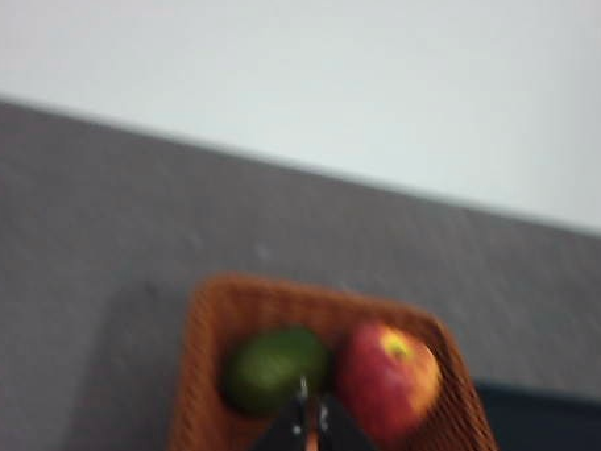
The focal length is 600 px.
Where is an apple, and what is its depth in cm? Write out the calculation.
Pixel: (389, 379)
Endpoints: (351, 331), (423, 422)
Span in pixels = √((423 - 351)² + (422 - 331)²) = 116 px
Real span ≈ 7.6 cm
Depth = focal length · real span / span in pixels = 600 · 7.6 / 116 = 39.3 cm
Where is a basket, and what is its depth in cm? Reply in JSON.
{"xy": [224, 330], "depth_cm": 42.3}
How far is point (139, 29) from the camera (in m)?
0.643
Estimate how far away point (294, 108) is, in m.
0.709
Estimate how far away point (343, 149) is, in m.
0.748
